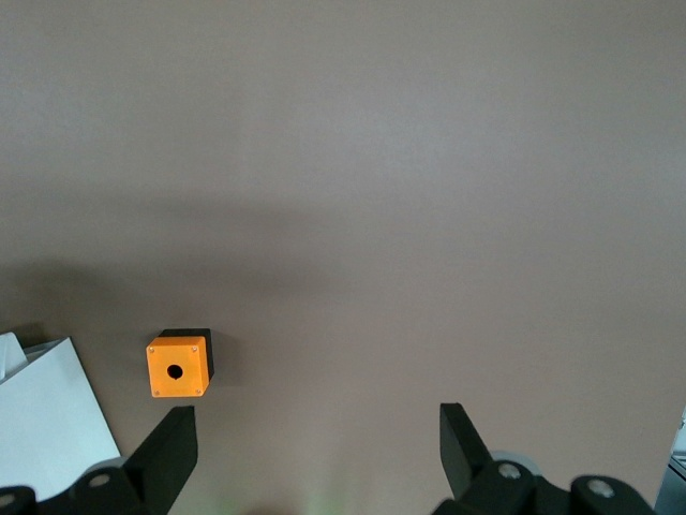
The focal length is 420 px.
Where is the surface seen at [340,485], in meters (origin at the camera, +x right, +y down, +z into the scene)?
(-0.009, 0.384, 0.699)

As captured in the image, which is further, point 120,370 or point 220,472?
point 220,472

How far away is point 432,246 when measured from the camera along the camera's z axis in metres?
0.614

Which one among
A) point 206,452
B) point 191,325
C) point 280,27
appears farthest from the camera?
point 206,452

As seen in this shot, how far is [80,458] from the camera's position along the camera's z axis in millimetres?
571

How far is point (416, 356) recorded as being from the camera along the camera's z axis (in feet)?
2.141

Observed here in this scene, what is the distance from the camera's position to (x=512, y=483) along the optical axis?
99mm

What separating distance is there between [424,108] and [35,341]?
26.18 inches

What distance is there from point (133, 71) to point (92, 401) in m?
0.485

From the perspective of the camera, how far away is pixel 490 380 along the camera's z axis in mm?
667

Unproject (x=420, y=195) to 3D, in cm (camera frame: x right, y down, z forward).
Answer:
(10.8, -9.1, 59.7)

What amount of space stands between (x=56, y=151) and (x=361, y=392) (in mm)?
563

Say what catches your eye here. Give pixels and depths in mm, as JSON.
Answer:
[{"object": "box", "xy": [177, 366], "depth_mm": 588}]

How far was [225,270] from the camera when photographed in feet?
2.000

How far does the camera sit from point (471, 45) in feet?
1.820

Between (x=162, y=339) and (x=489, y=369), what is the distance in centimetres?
50.0

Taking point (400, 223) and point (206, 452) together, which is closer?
point (400, 223)

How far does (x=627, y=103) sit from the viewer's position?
58.0 centimetres
